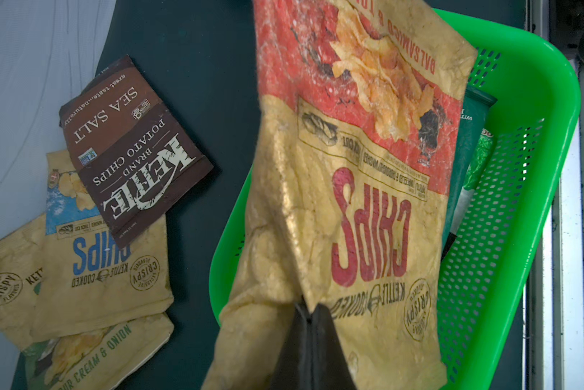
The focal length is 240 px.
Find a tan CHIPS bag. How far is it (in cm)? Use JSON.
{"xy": [365, 65], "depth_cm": 13.6}
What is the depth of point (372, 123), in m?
0.138
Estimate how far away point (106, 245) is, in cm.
35.8
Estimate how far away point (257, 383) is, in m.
0.080
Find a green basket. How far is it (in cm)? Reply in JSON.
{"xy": [523, 71], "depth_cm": 23.9}
